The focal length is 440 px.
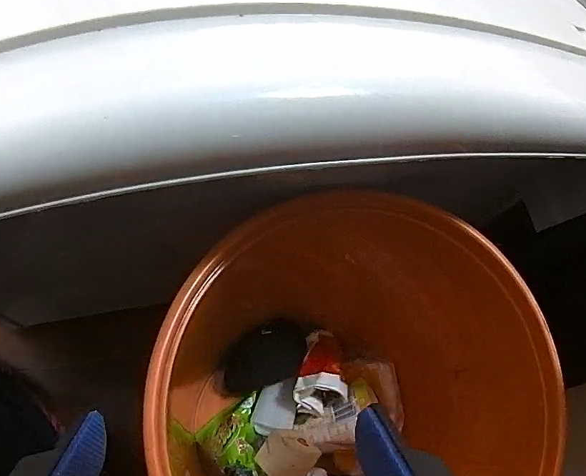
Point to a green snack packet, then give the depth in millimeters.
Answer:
(241,457), 326 millimeters

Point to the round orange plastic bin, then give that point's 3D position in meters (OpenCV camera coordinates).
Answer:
(466,299), at (0.114, 0.037, 0.270)

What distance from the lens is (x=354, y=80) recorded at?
0.151 m

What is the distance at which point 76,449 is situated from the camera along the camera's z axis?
0.080 meters

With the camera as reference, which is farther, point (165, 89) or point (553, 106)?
point (553, 106)

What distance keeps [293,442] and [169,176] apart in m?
0.278

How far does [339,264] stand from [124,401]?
0.870 ft

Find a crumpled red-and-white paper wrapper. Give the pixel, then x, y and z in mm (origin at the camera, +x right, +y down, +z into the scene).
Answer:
(319, 374), at (24, 115, 361)

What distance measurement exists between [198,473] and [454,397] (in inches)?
8.44

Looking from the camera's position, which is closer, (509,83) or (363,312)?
(509,83)

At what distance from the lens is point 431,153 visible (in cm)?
16.7

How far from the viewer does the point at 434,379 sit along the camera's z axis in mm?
331

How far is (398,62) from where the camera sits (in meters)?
0.165

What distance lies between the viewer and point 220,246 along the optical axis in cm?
20.1

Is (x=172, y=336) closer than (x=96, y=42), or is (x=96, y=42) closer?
(x=96, y=42)

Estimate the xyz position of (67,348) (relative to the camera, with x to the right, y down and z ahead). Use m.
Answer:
(-0.233, 0.110, 0.402)

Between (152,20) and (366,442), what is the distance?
0.533 ft

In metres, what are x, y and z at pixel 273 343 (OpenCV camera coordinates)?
(-0.017, 0.093, 0.383)

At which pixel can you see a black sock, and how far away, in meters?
(262, 357), 0.378 meters

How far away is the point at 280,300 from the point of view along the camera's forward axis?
35.2cm

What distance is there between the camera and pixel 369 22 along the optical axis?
0.579ft
